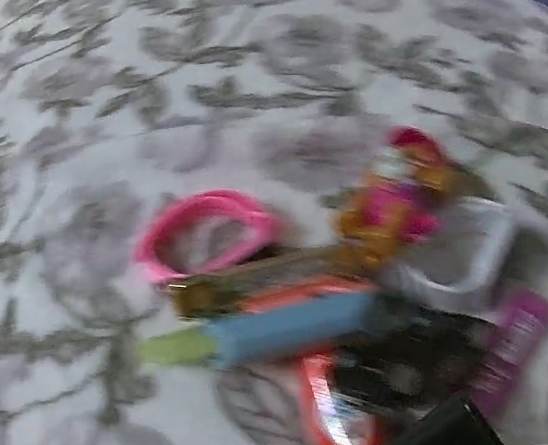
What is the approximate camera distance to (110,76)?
0.34m

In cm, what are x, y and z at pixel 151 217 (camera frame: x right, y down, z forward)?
(-6.5, -0.4, 26.6)

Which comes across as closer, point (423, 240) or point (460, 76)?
point (423, 240)

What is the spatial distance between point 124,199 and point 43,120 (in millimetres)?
106

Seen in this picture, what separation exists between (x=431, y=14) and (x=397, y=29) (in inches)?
1.43

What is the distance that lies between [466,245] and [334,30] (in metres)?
0.20

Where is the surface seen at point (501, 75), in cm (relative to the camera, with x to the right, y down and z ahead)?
(14.6, -10.6, 31.2)

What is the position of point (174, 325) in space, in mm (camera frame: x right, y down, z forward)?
(-47, 46, 232)

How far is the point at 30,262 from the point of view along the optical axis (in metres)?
0.26

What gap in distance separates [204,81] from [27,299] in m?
0.17

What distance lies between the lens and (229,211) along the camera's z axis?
253 mm

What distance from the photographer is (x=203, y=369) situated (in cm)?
21.9

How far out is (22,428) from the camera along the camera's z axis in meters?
0.21

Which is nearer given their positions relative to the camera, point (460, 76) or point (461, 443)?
point (461, 443)

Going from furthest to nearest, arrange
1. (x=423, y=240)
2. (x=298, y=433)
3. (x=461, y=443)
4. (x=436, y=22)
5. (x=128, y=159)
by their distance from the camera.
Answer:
(x=436, y=22)
(x=128, y=159)
(x=423, y=240)
(x=298, y=433)
(x=461, y=443)

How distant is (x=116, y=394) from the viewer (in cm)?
21.6

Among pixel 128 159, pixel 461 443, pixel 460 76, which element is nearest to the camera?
pixel 461 443

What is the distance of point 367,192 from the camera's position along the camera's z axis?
227 mm

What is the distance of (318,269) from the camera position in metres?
0.22

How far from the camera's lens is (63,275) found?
25.2cm

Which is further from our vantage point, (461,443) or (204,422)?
(204,422)

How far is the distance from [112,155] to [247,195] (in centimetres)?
9.1

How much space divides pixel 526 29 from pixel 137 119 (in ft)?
0.94
